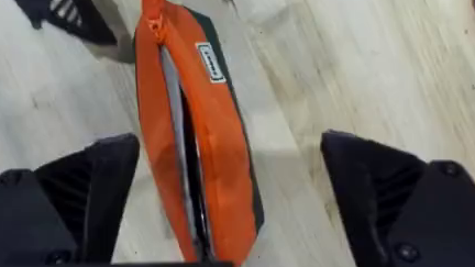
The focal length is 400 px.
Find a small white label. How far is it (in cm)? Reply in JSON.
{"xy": [217, 76], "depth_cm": 33.6}
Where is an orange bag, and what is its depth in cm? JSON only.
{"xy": [195, 137], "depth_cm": 28.5}
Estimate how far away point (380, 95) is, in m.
0.382
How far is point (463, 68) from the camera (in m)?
0.383
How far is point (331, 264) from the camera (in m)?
0.379
